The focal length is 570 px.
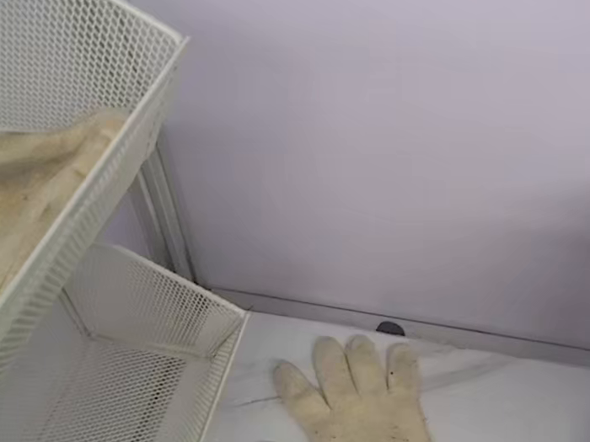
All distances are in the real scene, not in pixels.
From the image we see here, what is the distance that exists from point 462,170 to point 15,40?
0.325m

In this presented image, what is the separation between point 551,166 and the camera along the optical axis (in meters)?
0.433

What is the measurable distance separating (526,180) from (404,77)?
0.408ft

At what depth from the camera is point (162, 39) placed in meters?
0.230

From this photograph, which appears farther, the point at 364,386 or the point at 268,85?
the point at 364,386

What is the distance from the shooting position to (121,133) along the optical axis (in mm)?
191

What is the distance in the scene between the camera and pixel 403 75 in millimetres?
422

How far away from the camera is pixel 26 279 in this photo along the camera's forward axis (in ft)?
0.519

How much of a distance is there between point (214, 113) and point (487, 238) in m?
0.254

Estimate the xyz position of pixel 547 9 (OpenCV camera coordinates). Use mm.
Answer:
(156, -120, 368)

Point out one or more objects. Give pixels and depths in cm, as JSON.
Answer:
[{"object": "rack", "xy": [30, 24], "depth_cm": 24.8}]

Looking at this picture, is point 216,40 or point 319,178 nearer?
point 216,40

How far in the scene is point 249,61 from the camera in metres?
0.451

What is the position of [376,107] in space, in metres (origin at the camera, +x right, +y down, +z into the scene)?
(0.062, -0.078, 0.445)

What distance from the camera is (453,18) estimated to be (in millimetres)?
388

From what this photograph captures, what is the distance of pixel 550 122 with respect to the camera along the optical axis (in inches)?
16.24

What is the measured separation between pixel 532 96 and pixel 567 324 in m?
0.234

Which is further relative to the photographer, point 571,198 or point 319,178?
point 319,178
